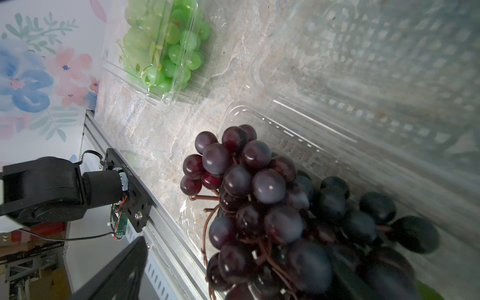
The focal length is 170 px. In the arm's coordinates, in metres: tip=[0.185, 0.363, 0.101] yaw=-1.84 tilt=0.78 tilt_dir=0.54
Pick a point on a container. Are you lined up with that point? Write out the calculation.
Container: pixel (162, 38)
Where the gripper would land if lowered vertically: (230, 246)
Gap right in the image ≈ -0.113 m
Gap up in the image ≈ 0.171 m
Image right, in the arm's axes = (cos(yaw), sin(yaw)) = (cos(-1.84), sin(-1.84)) = (-0.266, -0.964)
Image up, in the arm's axes = (-sin(yaw), cos(yaw)) = (0.964, -0.266)
Move = gap right × image right + gap up × image up = -0.113 × (-0.266, -0.964) + 0.171 × (0.964, -0.266) = (0.195, 0.063) m
Goal = tip + move = (0.185, 0.363) + (0.195, 0.063) = (0.380, 0.426) m
Distance to move = √(0.195² + 0.063²) = 0.205 m
Lined up (within 0.02 m)? 0.205 ≥ 0.02, so no
